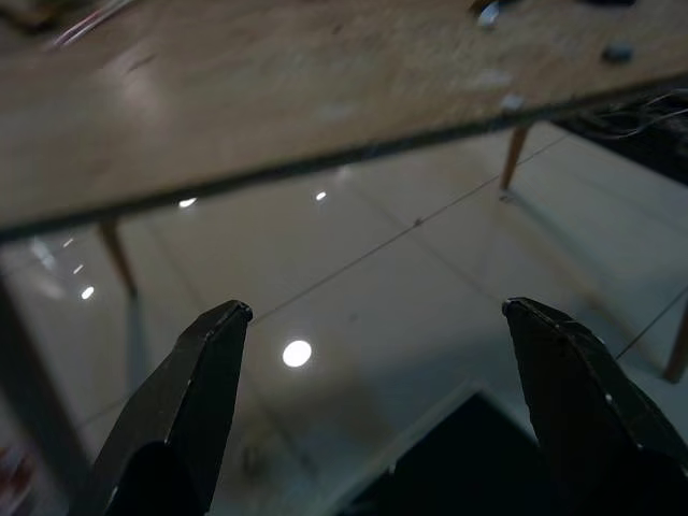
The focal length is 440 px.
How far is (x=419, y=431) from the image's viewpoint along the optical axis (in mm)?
847

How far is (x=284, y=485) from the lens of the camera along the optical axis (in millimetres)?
811

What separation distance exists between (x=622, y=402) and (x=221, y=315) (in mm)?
79

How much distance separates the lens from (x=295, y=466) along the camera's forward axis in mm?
827

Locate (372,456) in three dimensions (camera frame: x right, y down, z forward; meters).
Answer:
(0.045, 0.380, 0.829)

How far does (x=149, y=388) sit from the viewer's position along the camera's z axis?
0.074m

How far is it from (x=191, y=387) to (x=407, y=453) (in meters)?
0.844

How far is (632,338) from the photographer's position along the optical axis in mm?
948

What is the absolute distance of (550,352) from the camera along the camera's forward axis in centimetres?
8.8

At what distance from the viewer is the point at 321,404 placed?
884 mm

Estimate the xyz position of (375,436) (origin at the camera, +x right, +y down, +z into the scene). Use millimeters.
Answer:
(53, 351, 846)

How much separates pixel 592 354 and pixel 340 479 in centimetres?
83.4

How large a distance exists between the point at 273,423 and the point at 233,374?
0.844 m

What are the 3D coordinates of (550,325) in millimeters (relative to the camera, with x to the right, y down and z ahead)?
(43, 15, 92)

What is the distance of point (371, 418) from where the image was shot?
86.5cm

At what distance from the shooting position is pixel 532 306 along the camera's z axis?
0.102 meters
